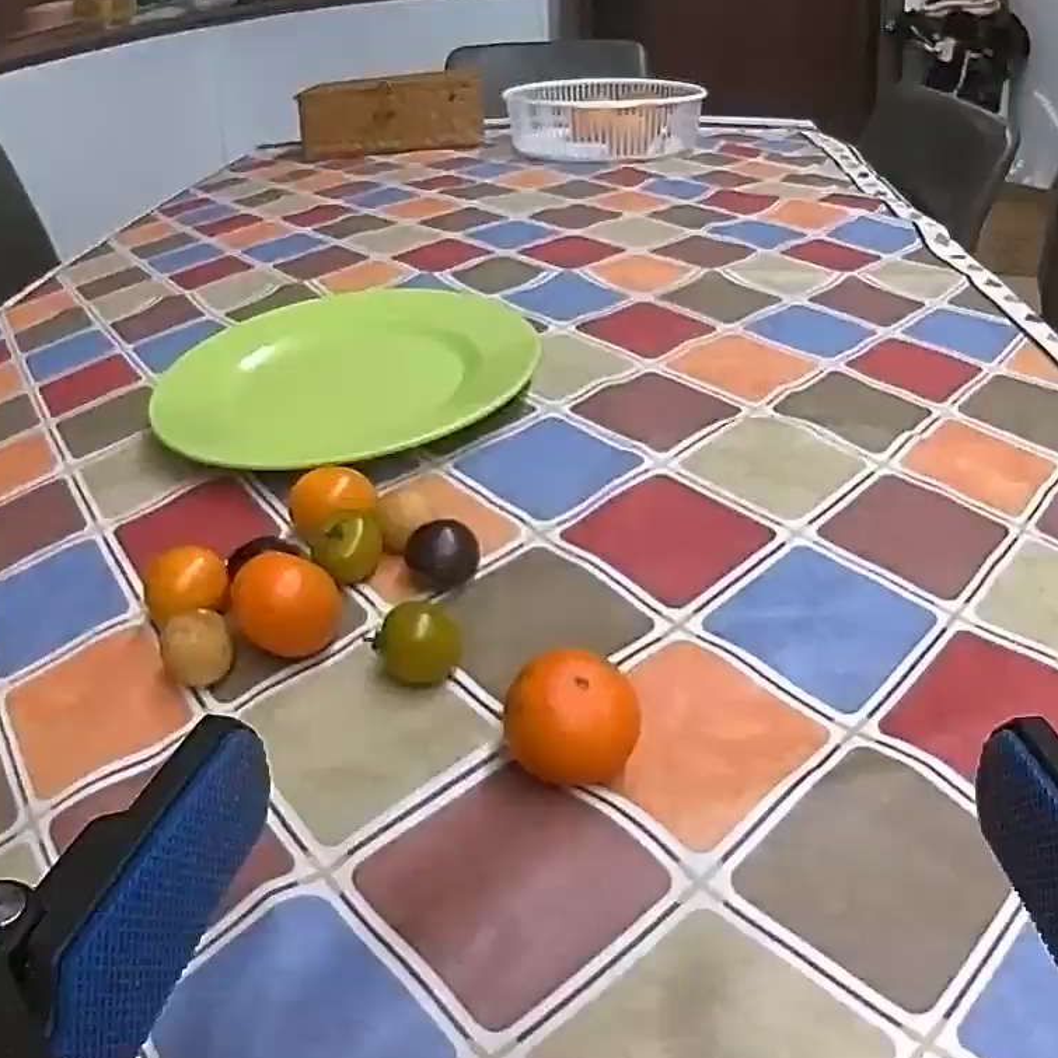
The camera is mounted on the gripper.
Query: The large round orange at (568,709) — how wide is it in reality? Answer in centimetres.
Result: 3.9
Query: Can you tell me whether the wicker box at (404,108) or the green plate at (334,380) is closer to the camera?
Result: green plate
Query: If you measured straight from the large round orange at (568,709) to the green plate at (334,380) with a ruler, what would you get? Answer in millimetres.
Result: 302
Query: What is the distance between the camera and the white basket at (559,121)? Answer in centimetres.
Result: 96.6
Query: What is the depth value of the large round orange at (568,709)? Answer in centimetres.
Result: 23.7
